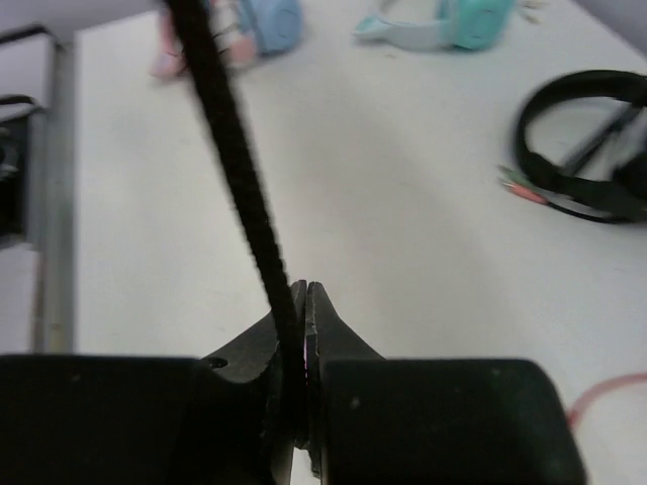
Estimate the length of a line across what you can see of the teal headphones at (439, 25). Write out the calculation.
Actual size ≈ 18.2 cm
Edge pixels: (358, 25), (504, 25)
Size in pixels = 504 - 358 = 146 px
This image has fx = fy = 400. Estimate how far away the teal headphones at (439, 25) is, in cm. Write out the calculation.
Distance = focal length · actual size / size in pixels = 400 · 18.2 / 146 = 49.9 cm
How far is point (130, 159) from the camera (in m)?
0.48
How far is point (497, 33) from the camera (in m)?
0.48
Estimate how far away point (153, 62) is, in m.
0.57
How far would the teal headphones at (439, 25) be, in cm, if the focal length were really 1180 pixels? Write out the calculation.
Distance = focal length · actual size / size in pixels = 1180 · 18.2 / 146 = 147.1 cm
